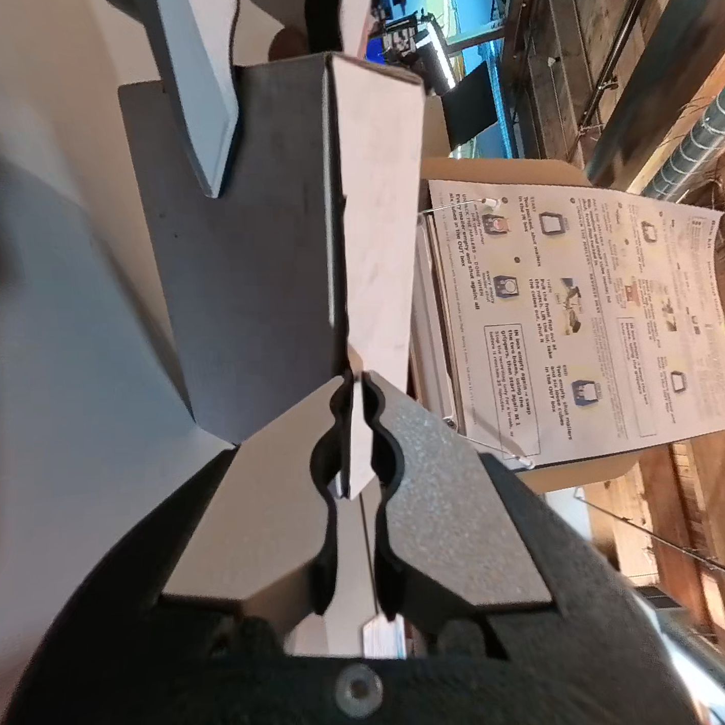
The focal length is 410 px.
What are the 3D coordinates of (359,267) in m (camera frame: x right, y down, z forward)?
(-0.001, -0.030, 0.141)

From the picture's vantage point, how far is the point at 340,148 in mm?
122

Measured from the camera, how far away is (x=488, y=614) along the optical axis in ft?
0.192

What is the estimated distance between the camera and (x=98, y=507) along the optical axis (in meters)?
0.155

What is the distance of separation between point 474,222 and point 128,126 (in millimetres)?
320

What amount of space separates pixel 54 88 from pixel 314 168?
143 millimetres

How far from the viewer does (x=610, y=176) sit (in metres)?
3.956

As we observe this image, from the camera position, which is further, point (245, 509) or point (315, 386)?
point (315, 386)

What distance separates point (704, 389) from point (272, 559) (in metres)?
0.597

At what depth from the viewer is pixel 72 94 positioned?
19.5 centimetres

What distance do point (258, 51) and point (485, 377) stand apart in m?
0.346

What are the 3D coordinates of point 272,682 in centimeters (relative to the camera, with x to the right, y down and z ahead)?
(-1.1, 4.0, 4.6)

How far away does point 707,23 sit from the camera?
2573 mm

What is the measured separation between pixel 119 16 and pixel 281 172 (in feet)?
0.659

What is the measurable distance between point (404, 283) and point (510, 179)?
13.58 inches

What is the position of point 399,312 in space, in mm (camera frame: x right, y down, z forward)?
(15, -19, 168)

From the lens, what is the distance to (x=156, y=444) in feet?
0.636

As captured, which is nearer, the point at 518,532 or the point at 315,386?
the point at 518,532

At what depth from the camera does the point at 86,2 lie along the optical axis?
21.9 cm

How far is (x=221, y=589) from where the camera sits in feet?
0.201
